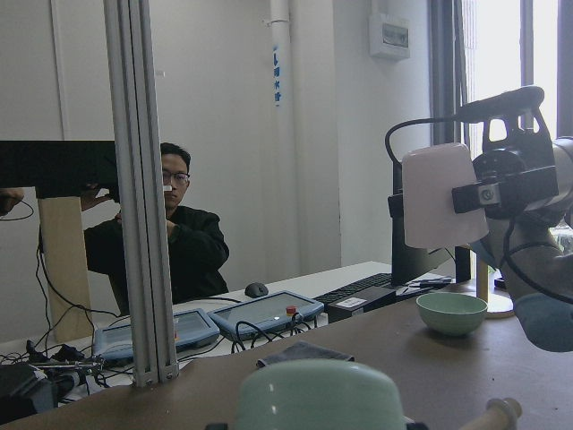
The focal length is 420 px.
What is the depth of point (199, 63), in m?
2.642
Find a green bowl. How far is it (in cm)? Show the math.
Pixel: (454, 313)
Endpoints: (420, 313), (485, 313)
Size in the image = 485 - 420 = 65 px
Physical size ≈ 11.8 cm
Distance = focal length * physical size / size in the image = 420 * 11.8 / 65 = 76.2 cm
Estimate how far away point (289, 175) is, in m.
2.752
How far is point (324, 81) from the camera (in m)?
2.500
